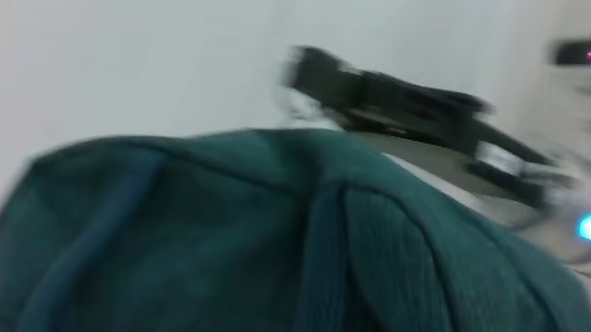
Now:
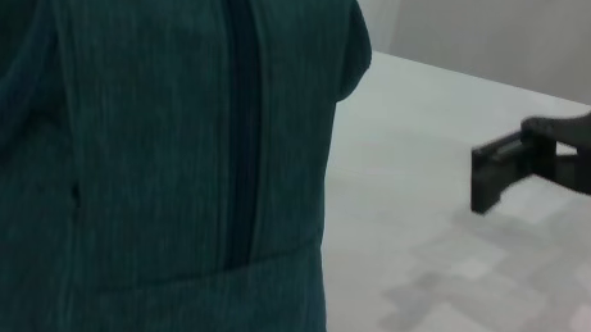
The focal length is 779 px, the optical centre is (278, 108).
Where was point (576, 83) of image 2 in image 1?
out of view
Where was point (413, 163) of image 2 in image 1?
out of view
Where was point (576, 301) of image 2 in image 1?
out of view
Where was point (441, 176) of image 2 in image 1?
out of view
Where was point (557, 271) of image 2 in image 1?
out of view
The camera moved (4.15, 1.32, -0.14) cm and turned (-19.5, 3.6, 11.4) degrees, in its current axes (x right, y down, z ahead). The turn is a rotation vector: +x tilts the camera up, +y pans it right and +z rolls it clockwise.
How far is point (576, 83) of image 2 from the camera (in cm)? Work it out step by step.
Same point in image 1: out of view, so can't triangulate
Depth by eye: about 152.3 cm
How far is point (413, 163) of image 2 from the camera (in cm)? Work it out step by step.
Same point in image 1: out of view, so can't triangulate
Depth by eye: about 53.0 cm
